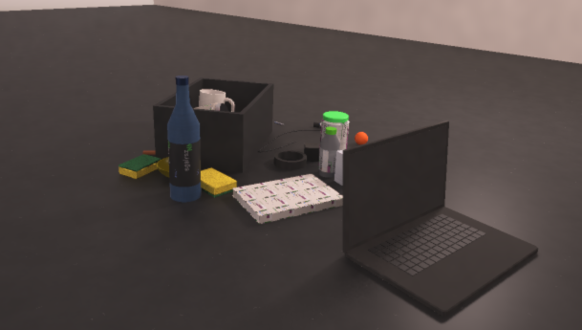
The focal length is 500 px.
The image puts the laptop near (419, 223) at a depth of 115 centimetres.
The distance between the lens and the book near (287, 198) is 122 centimetres.
The 3D distance between the laptop near (419, 223) and the book near (287, 198) comes to 31 centimetres.
Out of the bottle near (183, 146) and the spot at (439, 296), the one further from the camera is the bottle near (183, 146).
